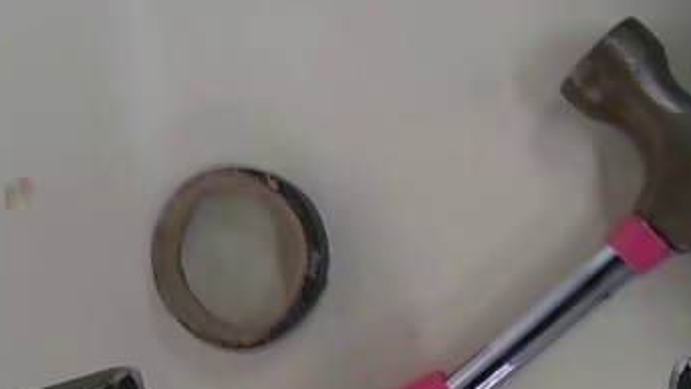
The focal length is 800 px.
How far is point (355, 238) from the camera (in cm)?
17.9
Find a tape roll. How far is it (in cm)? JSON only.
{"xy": [297, 220], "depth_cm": 17.7}
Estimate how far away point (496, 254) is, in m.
0.170
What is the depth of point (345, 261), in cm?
18.1
